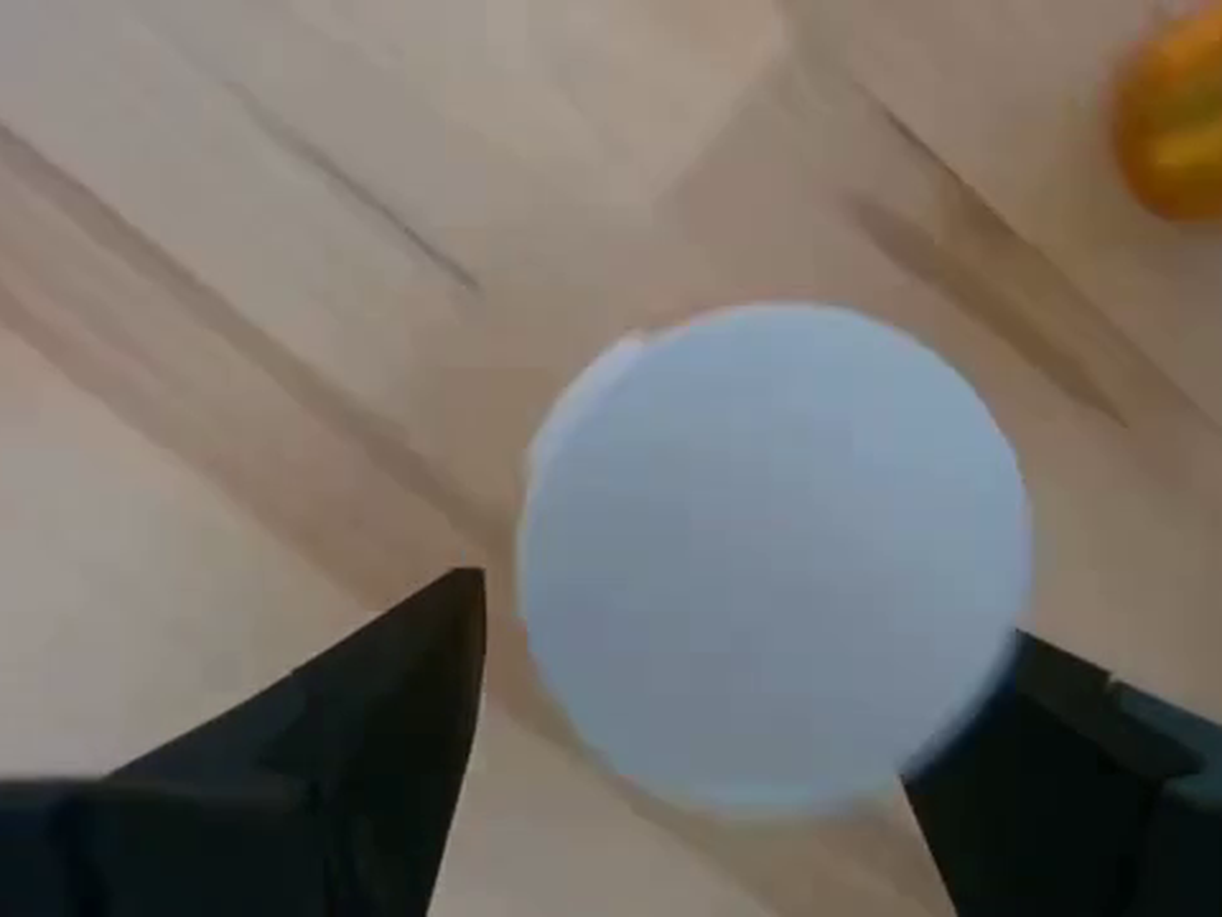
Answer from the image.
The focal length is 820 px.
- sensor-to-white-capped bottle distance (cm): 6.8
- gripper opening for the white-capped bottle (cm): 4.4
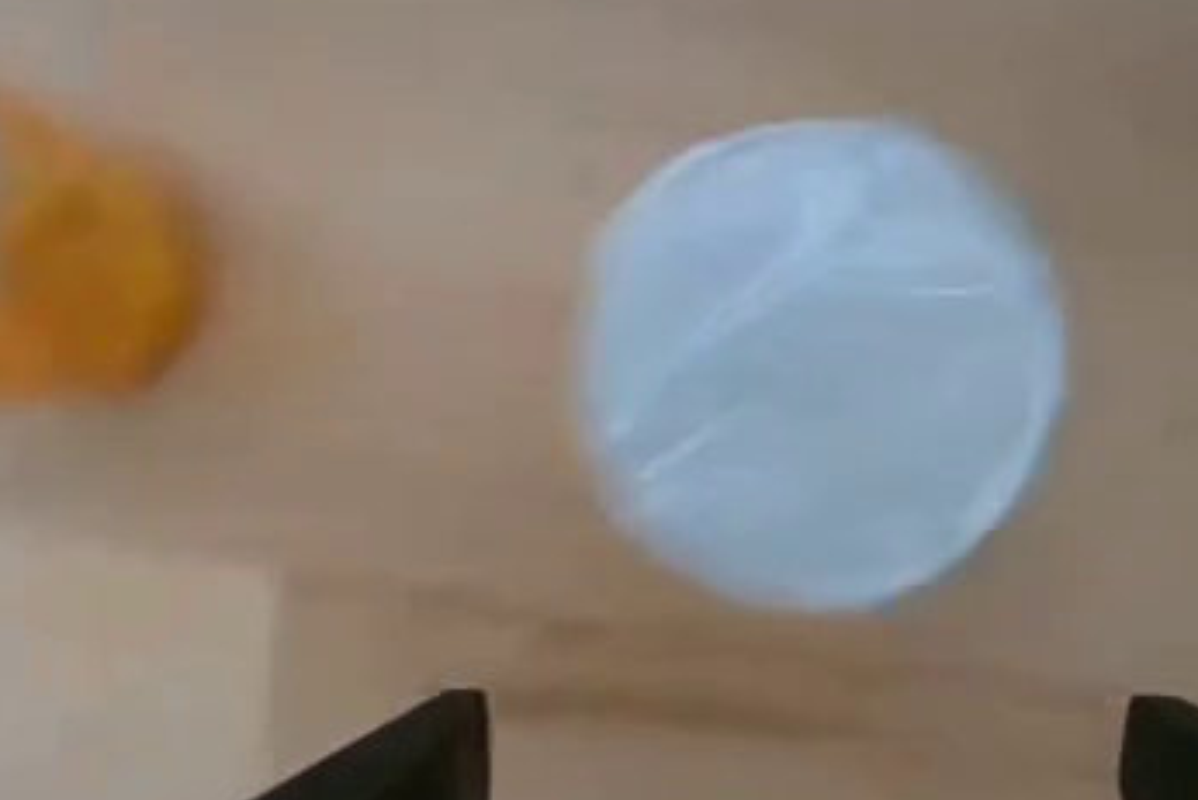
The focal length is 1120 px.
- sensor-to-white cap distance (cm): 10.1
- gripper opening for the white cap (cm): 4.4
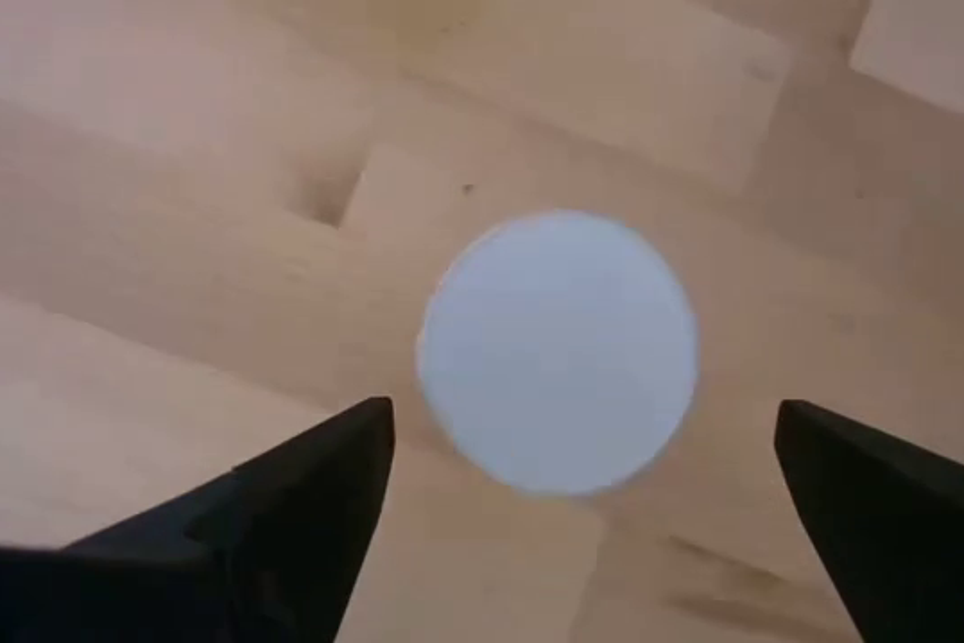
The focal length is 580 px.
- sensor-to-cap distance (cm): 9.0
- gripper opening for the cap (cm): 4.4
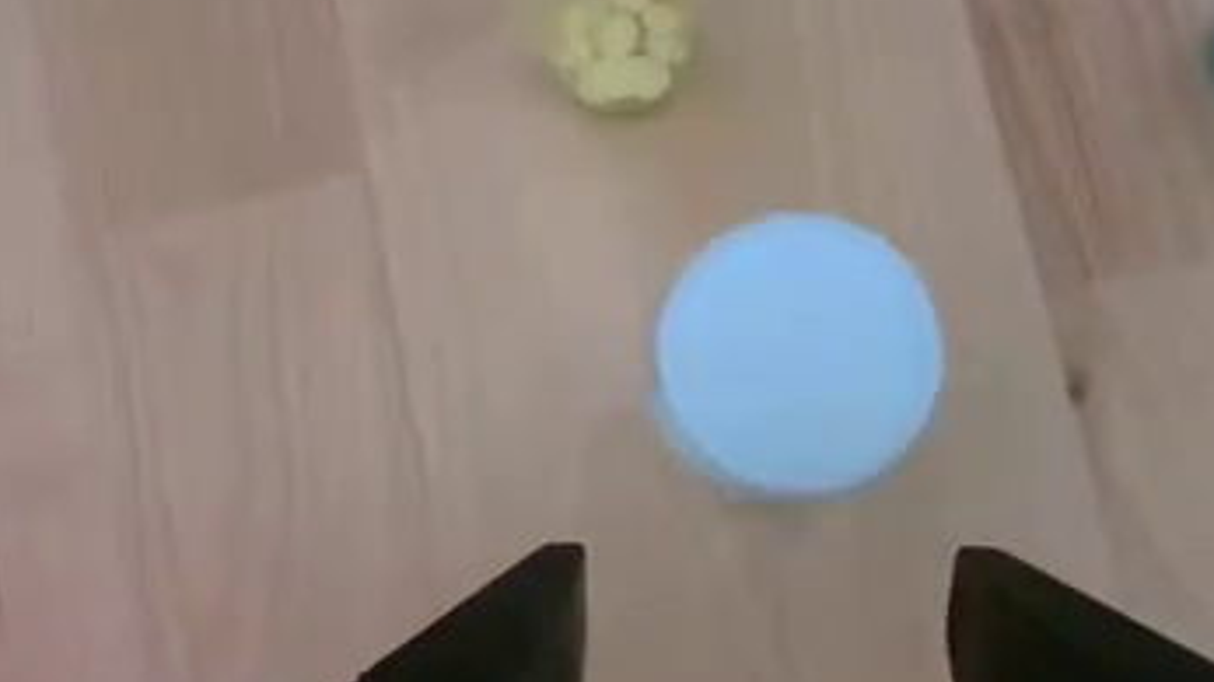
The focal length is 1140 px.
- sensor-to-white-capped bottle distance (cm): 10.3
